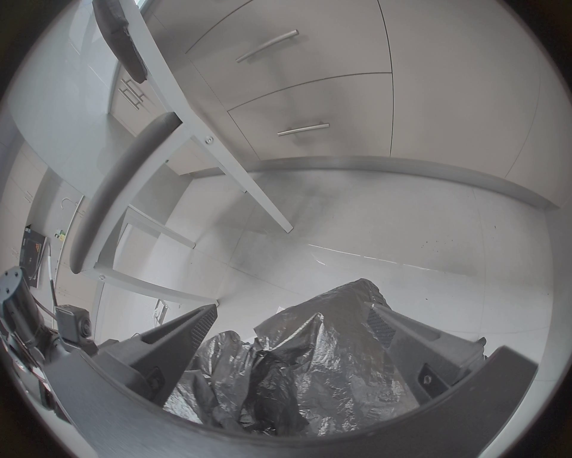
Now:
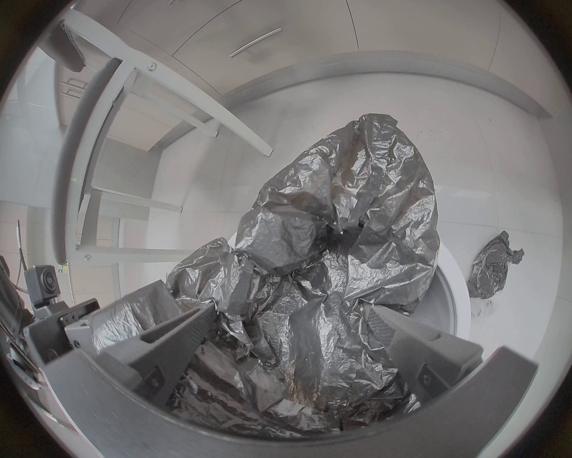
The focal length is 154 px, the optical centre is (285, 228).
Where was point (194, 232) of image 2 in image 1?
[200, 274]
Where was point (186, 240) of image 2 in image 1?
[189, 277]
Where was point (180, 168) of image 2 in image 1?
[204, 206]
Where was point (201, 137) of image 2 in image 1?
[232, 187]
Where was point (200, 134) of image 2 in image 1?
[231, 183]
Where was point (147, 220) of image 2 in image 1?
[157, 237]
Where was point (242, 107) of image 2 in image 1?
[276, 173]
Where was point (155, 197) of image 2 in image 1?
[170, 225]
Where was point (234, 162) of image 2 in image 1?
[255, 226]
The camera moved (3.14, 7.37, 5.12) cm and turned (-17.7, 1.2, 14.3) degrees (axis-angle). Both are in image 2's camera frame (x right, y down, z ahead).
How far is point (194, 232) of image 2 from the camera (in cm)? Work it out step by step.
In image 1: (200, 274)
Lens distortion: too large to triangulate
Depth by eye ≈ 55.7 cm
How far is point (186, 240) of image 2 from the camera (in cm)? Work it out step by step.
In image 1: (189, 277)
Lens distortion: too large to triangulate
Depth by eye ≈ 58.3 cm
